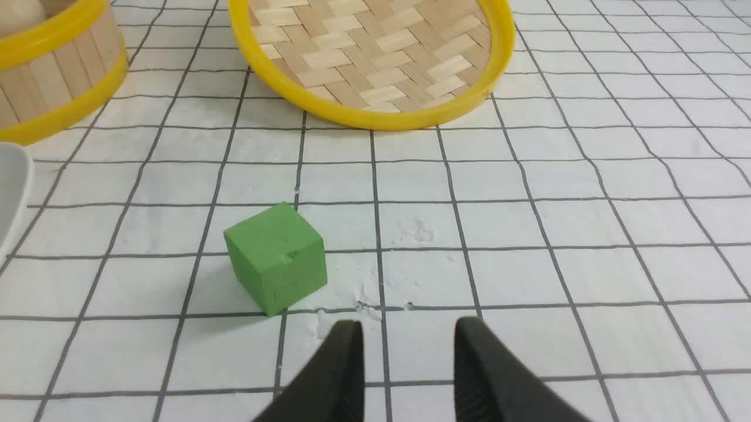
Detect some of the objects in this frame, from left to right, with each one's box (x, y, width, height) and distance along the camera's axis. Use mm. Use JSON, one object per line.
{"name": "bamboo steamer basket", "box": [0, 0, 127, 145], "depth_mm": 345}
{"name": "white bowl", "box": [0, 142, 33, 123], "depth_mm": 299}
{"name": "green cube", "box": [224, 204, 103, 112], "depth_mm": 238}
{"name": "bamboo steamer basket", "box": [229, 0, 286, 130], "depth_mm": 414}

